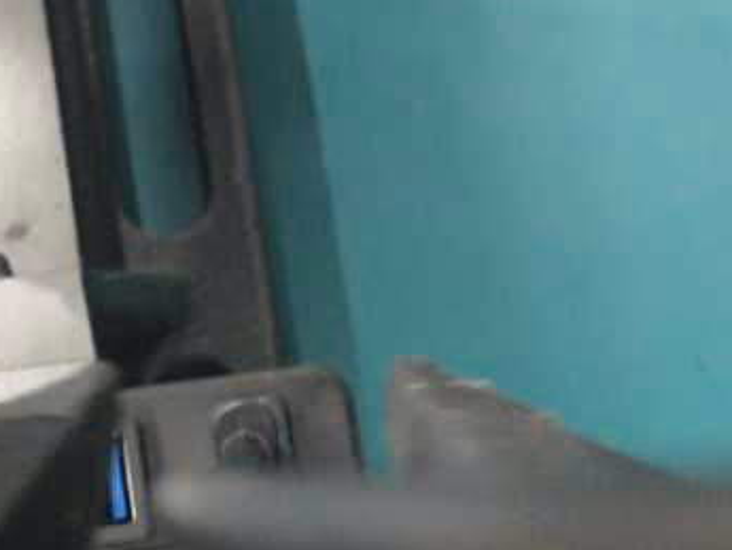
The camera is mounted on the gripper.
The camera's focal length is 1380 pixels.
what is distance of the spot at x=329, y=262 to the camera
That's 256 millimetres.
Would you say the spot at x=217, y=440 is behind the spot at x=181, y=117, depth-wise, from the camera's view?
no
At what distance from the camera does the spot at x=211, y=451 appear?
Somewhere near 191 millimetres.
